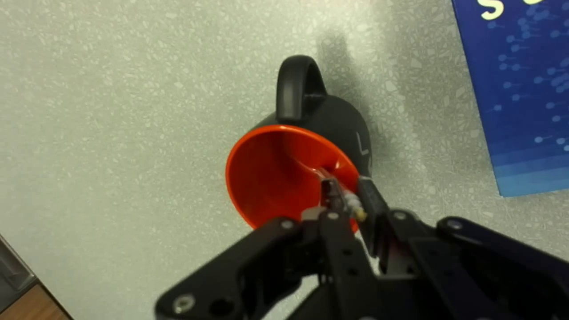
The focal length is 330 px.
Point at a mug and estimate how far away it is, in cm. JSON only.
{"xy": [273, 174], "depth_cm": 24.4}
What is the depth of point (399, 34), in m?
0.211
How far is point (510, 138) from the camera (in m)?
0.181
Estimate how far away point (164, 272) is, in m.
0.454
